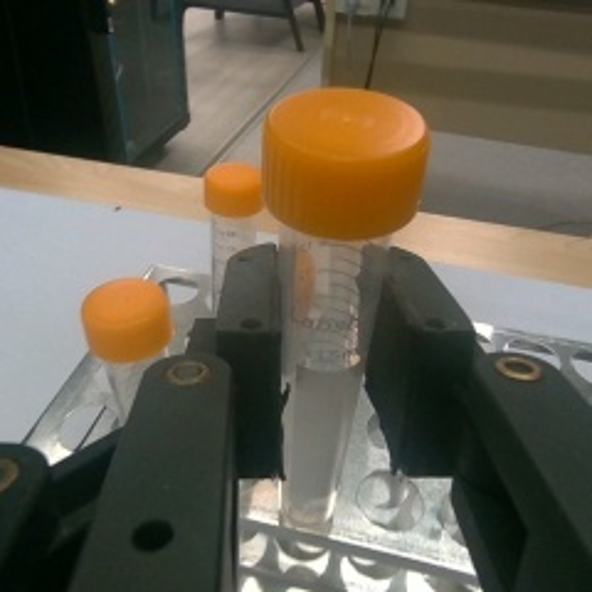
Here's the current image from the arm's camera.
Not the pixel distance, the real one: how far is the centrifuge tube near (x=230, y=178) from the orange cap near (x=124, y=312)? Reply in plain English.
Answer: Between the centrifuge tube near (x=230, y=178) and the orange cap near (x=124, y=312), the distance is 7 centimetres.
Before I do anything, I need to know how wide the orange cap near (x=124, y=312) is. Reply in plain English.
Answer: The breadth of the orange cap near (x=124, y=312) is about 2 centimetres.
